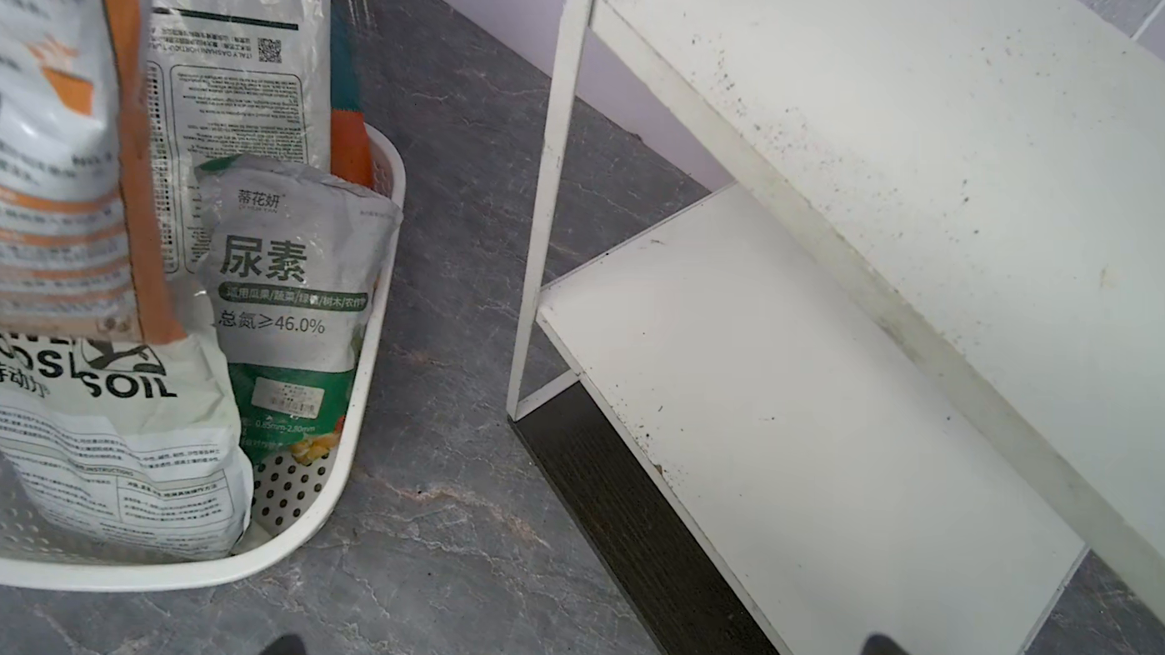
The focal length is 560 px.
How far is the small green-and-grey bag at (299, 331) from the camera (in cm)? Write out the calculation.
Actual span ≈ 19.3 cm
Edge pixels: (299, 163), (299, 461)
Apparent span = 461 - 163 = 298 px
Distance = focal length · actual span / apparent span = 560 · 19.3 / 298 = 36.3 cm
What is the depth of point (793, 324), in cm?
35.0
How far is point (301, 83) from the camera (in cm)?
36.2
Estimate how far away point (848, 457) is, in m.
0.314
